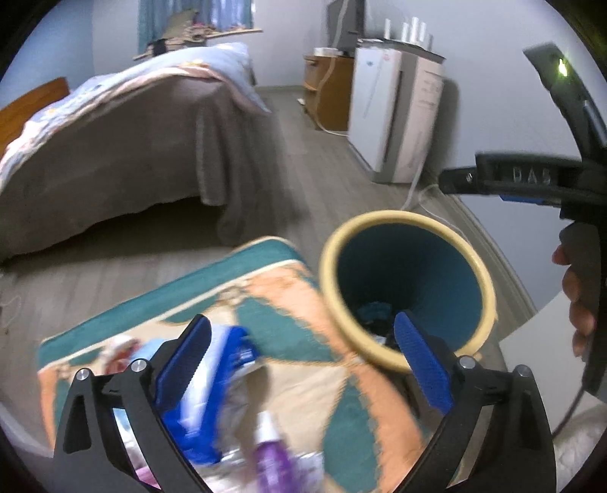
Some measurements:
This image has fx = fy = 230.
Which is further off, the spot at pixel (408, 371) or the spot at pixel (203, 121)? the spot at pixel (203, 121)
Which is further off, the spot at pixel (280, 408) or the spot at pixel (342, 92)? the spot at pixel (342, 92)
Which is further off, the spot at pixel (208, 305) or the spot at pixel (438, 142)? the spot at pixel (438, 142)
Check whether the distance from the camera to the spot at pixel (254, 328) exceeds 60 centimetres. no
